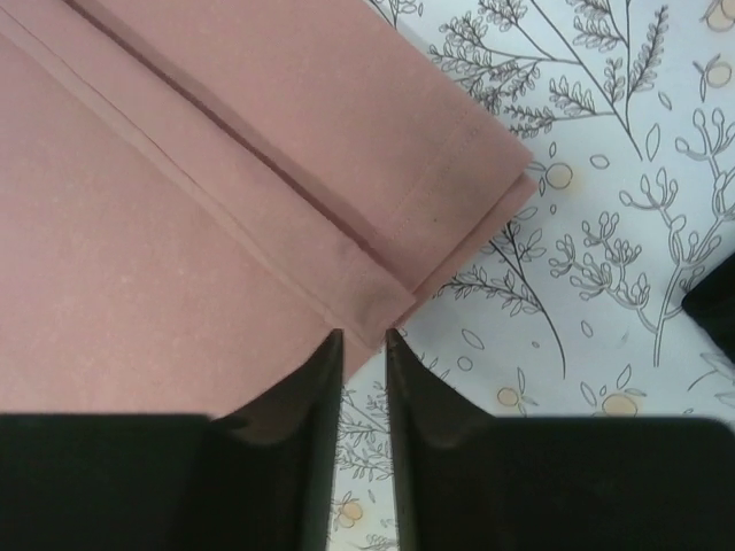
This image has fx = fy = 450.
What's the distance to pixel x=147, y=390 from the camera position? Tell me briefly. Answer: Roughly 230 millimetres.
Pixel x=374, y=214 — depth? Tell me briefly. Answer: 171 millimetres from the camera.
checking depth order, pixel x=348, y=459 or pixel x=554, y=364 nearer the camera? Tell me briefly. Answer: It looks like pixel x=554, y=364 is nearer.
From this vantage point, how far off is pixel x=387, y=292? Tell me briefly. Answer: I'd estimate 173 millimetres.
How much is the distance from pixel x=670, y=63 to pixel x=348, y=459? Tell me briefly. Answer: Around 199 millimetres, point to point.
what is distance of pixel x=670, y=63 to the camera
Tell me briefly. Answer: Pixel x=670, y=63 sits about 144 millimetres away.
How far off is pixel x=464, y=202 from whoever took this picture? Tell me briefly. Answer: Pixel x=464, y=202 sits about 160 millimetres away.
